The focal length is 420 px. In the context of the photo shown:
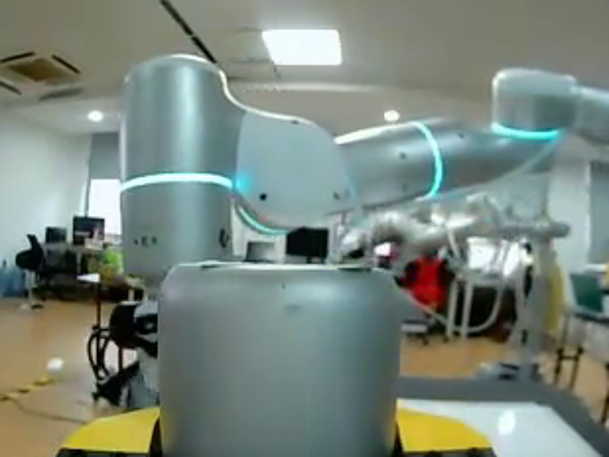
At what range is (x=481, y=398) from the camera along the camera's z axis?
2.250 ft

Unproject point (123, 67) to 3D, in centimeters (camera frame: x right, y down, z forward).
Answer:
(-176.1, -158.8, 360.8)

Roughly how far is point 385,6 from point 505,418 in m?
2.70

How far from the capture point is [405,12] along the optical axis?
2.59 m

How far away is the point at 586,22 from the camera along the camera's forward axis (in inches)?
85.42

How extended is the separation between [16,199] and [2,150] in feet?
2.26

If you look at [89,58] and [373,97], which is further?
[373,97]

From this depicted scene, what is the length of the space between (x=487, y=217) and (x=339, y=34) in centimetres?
211.2

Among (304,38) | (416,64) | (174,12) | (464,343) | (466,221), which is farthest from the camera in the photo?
(464,343)

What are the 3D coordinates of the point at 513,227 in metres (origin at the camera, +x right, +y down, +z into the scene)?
(0.984, -0.006, 1.794)

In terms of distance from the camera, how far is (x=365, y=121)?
4.85 m

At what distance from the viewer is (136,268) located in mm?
311

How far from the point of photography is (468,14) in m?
2.49

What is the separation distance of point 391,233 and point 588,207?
404.7cm

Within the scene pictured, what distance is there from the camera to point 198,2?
2553 millimetres

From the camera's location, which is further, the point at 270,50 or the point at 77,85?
the point at 77,85

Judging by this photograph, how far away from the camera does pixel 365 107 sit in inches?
172.70

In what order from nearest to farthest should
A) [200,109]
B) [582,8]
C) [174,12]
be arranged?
[200,109]
[582,8]
[174,12]

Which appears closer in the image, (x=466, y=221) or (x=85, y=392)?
(x=466, y=221)

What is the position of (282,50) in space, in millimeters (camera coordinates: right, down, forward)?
(-171, -1507, 3301)

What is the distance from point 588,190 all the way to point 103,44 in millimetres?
5495

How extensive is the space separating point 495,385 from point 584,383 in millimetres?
2663

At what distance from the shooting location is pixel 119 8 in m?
2.51
